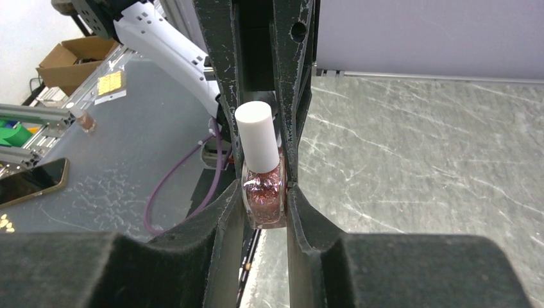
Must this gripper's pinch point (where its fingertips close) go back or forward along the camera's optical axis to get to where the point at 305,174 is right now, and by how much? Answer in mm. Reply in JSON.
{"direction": "forward", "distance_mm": 327}

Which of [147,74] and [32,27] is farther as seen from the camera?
[32,27]

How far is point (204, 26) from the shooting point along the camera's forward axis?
0.136 metres

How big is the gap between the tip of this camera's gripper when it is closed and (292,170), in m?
0.017

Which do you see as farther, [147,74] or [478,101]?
[147,74]

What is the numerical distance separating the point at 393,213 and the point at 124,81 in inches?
27.86

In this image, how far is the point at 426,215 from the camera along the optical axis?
406mm

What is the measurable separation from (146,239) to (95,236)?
0.468m

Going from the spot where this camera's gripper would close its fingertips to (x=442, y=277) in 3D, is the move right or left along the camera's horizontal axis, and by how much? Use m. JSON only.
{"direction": "right", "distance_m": 0.023}

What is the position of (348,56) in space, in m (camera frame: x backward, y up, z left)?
(-0.639, 0.221, -0.165)

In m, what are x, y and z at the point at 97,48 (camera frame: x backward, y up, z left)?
(-1.382, 0.523, 0.899)

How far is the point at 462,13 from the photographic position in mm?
512

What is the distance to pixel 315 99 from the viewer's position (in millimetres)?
586

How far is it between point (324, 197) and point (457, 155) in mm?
233

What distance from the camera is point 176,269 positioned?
0.152 feet

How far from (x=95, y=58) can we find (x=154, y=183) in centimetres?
128.6

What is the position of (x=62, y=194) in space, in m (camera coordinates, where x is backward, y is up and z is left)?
(-0.522, -0.079, 0.407)

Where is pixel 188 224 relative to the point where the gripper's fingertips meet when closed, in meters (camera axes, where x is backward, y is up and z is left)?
(0.061, -0.004, 0.022)

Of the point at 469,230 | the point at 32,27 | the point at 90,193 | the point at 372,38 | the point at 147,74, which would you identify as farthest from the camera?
the point at 32,27

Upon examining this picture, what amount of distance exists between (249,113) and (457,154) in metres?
0.464

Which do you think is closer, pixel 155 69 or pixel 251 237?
pixel 251 237

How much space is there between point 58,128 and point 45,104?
5.802ft

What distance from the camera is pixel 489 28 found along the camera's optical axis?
0.521 meters

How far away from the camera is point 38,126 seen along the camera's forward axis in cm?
66.8

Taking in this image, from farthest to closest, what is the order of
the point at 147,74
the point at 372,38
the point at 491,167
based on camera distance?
the point at 147,74 → the point at 372,38 → the point at 491,167

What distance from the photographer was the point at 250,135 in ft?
0.383

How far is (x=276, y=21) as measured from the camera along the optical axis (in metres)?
0.135
